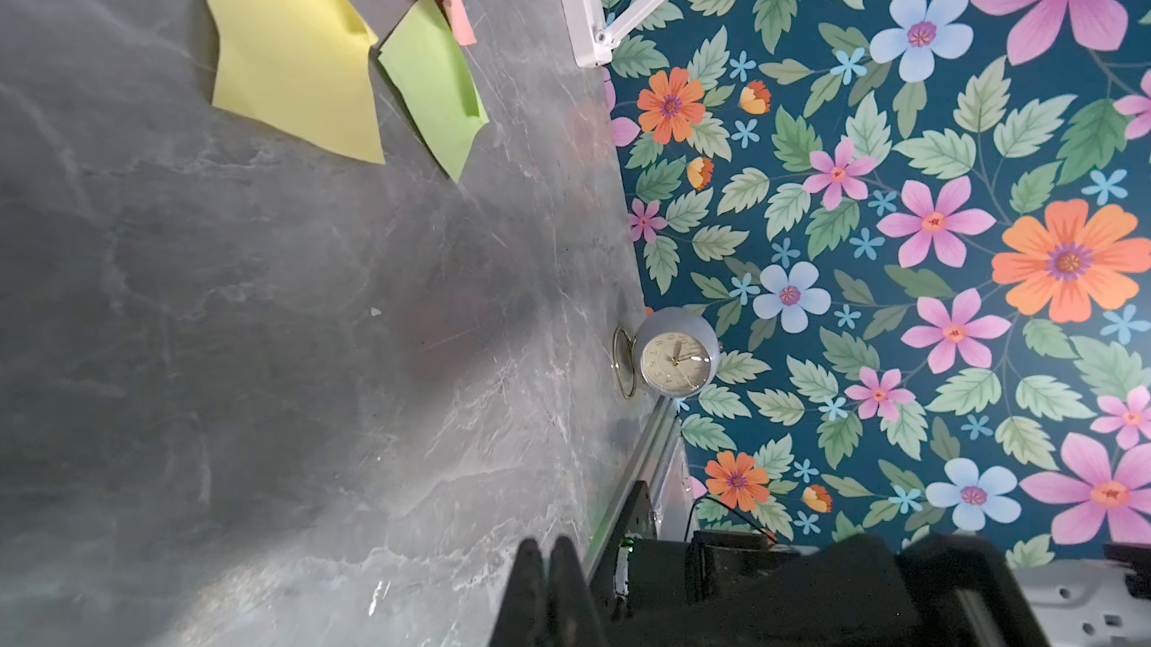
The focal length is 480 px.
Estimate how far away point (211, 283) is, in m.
0.158
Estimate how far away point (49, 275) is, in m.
0.123
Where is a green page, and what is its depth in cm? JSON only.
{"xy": [422, 55], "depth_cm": 27.0}
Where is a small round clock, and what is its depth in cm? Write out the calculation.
Location: (671, 352)
Endpoints: (629, 363), (718, 343)
Apparent span = √((718 - 629)² + (363 - 343)²) = 91 px
Physical span ≈ 9.1 cm
Distance from the camera = focal length · physical span / apparent span = 480 · 9.1 / 91 = 48.0 cm
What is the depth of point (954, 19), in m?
0.505
